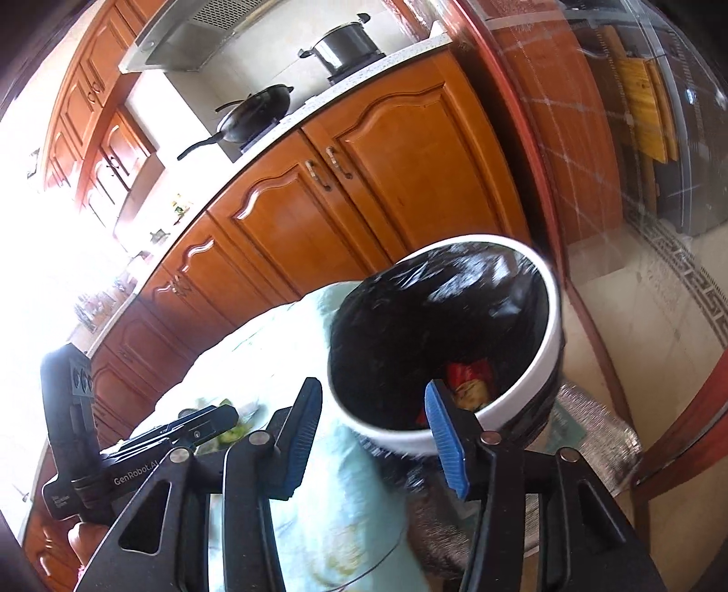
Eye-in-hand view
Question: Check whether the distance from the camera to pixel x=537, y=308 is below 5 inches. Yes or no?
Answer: No

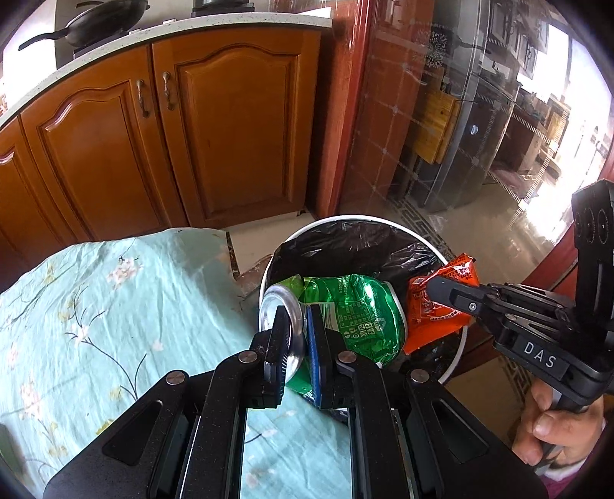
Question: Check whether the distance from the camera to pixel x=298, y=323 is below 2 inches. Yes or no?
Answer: No

